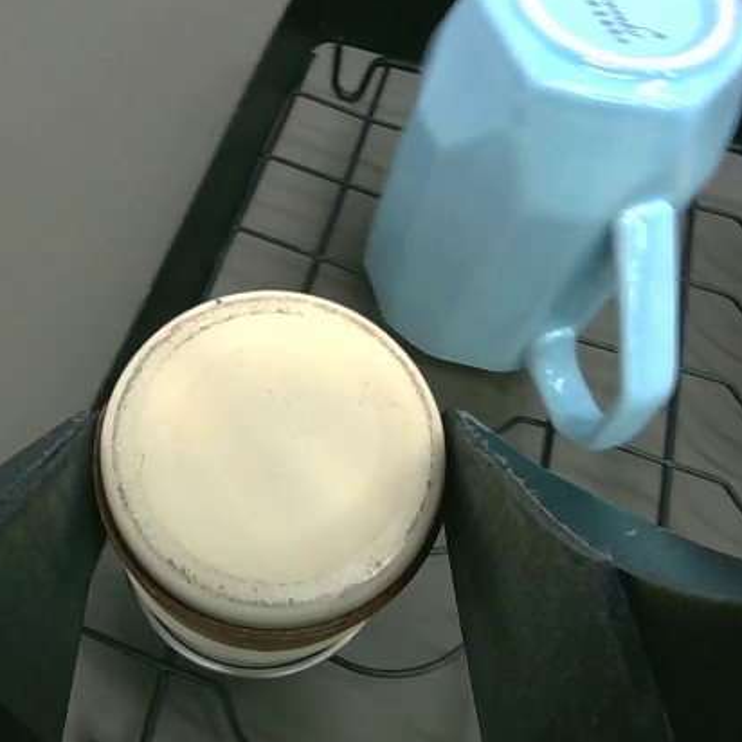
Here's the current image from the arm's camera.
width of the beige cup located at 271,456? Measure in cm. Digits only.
6.3
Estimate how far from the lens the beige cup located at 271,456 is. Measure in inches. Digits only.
4.9
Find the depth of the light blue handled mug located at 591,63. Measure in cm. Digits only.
14.3
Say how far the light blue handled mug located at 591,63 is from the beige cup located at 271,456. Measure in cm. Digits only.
10.3
